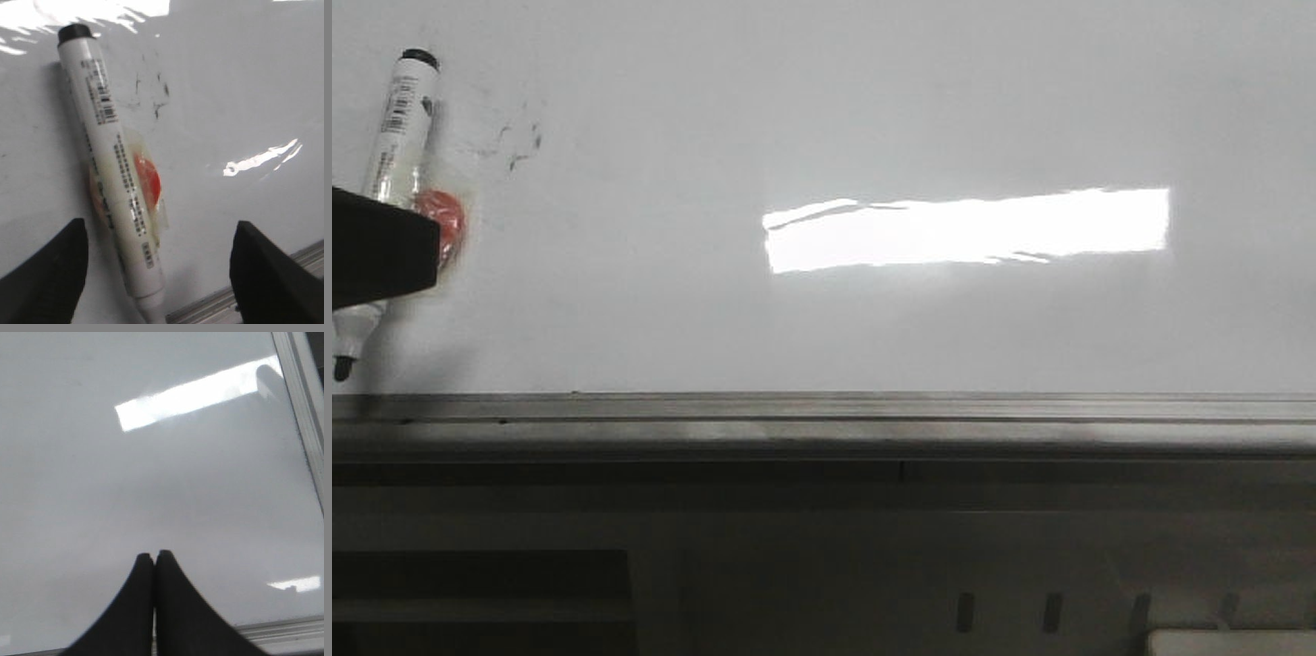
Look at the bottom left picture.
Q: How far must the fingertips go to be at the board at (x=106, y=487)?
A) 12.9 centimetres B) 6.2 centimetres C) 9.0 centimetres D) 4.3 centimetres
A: A)
